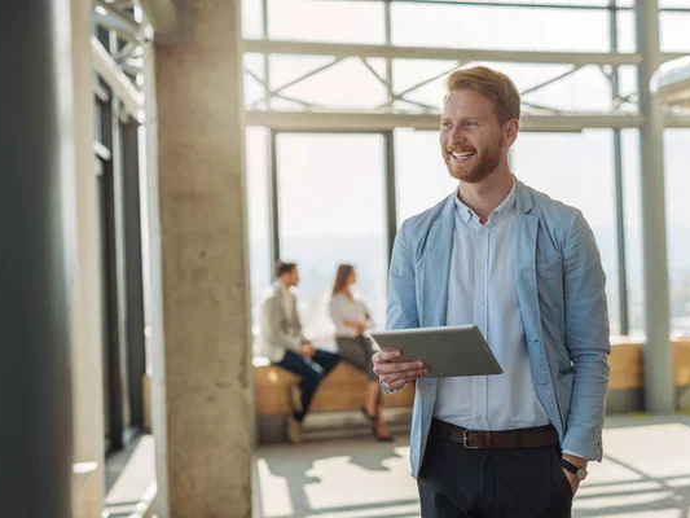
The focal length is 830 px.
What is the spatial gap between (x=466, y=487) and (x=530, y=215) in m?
0.64

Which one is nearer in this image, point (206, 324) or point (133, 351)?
point (206, 324)

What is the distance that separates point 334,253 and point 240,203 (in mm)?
4073

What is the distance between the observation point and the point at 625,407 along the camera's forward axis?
8887 mm

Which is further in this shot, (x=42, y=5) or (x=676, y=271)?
(x=676, y=271)

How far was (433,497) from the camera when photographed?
6.36 ft

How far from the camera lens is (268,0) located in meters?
8.60

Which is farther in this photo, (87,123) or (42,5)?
(87,123)

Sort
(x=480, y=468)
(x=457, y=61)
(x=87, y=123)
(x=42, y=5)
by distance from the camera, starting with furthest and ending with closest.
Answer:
(x=457, y=61) → (x=87, y=123) → (x=480, y=468) → (x=42, y=5)

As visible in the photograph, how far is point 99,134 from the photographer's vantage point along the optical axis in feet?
23.7

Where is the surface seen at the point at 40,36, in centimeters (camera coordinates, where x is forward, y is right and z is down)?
(145, -53, -39)

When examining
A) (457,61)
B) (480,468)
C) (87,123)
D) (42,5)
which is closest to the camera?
(42,5)

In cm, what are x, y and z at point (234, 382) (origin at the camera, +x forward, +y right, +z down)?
(469, -62, 70)

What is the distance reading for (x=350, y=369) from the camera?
8.21 meters

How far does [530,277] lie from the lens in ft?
6.17

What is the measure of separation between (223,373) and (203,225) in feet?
2.75

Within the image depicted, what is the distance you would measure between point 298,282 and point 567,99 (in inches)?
143

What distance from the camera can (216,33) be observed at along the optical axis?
15.3 feet

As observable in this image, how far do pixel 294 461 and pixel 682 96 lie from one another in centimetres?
463

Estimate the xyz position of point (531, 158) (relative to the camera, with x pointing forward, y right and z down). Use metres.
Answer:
(9.26, 2.08, -1.12)

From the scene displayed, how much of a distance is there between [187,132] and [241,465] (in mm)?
1896

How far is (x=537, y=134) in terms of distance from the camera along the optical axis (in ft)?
30.4

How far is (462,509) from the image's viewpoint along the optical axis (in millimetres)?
1903
